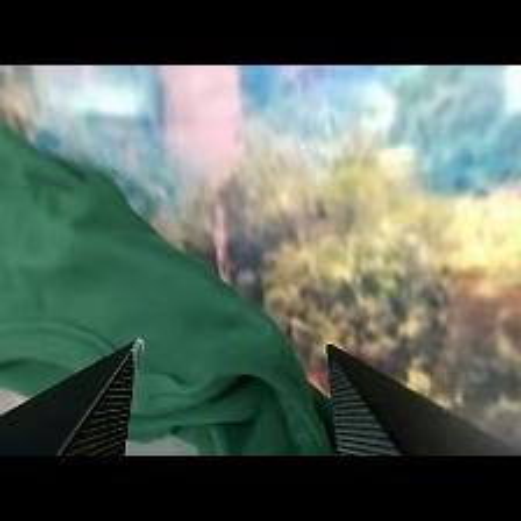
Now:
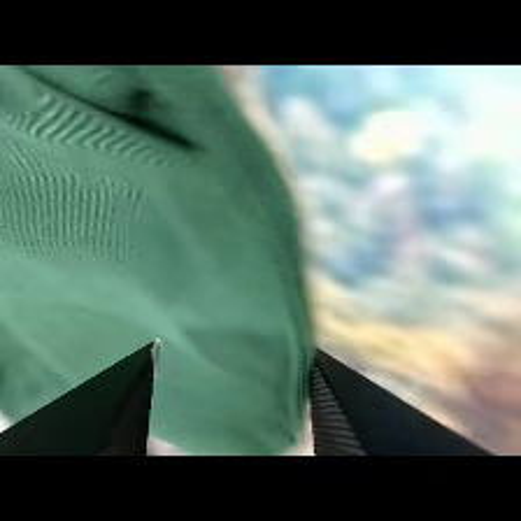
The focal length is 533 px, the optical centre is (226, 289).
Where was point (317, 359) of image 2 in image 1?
on the gripper
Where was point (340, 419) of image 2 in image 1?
on the gripper
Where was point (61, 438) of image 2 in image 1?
on the gripper
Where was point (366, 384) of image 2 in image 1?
on the gripper
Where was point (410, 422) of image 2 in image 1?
on the gripper
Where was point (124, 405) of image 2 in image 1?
on the gripper
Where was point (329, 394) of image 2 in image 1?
on the gripper
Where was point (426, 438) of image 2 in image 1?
on the gripper
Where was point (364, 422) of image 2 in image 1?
on the gripper
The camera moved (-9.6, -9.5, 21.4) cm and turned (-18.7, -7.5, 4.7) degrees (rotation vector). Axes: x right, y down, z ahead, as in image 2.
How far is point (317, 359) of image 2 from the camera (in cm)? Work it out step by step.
Same point in image 1: it moves with the camera, so can't triangulate
Estimated depth ≈ 18.3 cm
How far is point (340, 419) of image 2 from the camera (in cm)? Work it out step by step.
Same point in image 1: it moves with the camera, so can't triangulate
Estimated depth ≈ 15.8 cm
